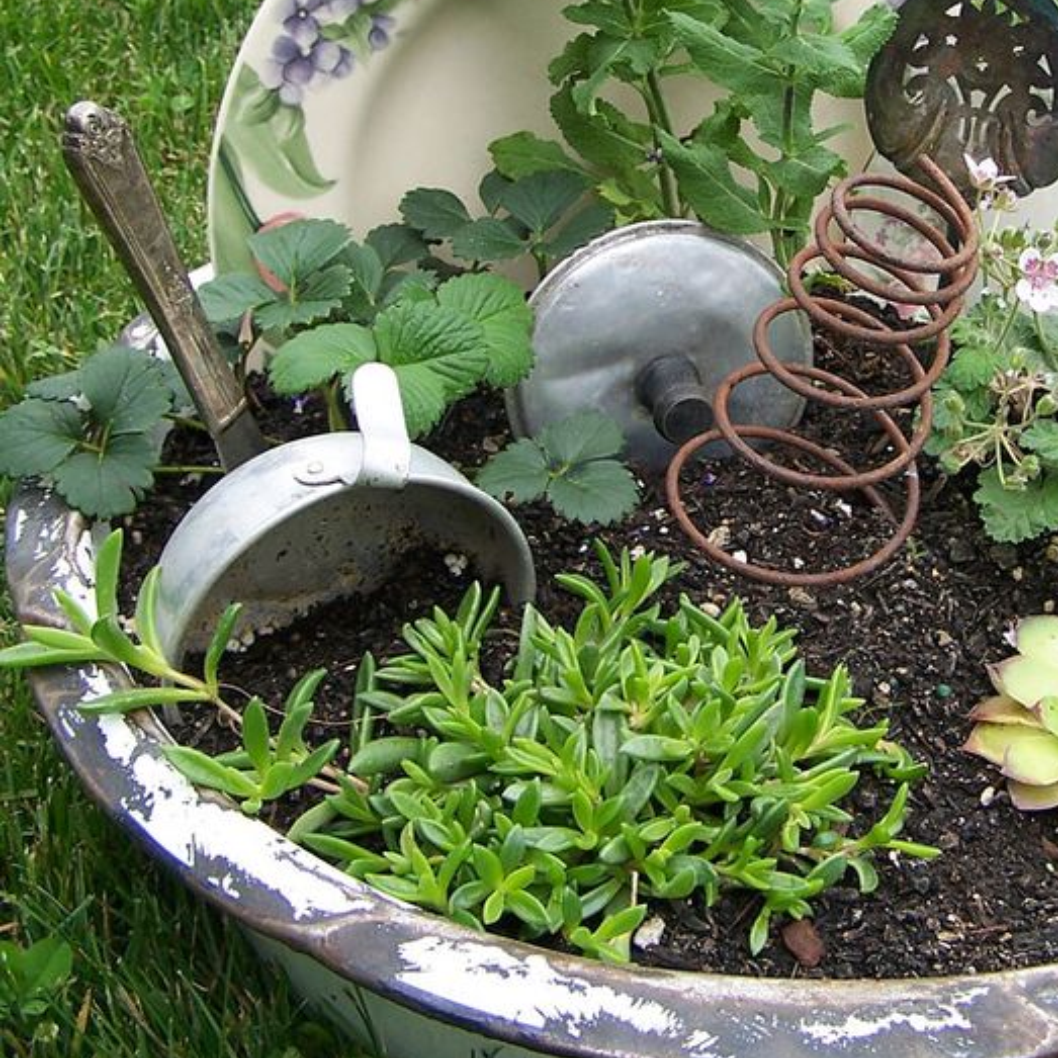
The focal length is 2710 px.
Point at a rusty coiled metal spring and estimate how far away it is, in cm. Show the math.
Location: (852, 322)
Opposite edges: (759, 581), (933, 164)
Size in the image = √((933 − 759)² + (581 − 164)²) = 452 px
True size ≈ 13.8 cm
Distance from the camera = focal length × true size / size in the image = 2710 × 13.8 / 452 = 82.7 cm
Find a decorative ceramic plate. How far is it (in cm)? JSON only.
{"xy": [437, 59], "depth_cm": 91.7}
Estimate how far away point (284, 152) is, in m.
0.895
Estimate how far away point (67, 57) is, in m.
1.180
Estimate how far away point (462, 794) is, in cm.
72.3
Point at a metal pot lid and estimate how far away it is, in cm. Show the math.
Location: (656, 336)
Opposite edges: (506, 397), (802, 316)
Size in the image = √((802 − 506)² + (397 − 316)²) = 307 px
True size ≈ 9.5 cm
Distance from the camera = focal length × true size / size in the image = 2710 × 9.5 / 307 = 83.9 cm
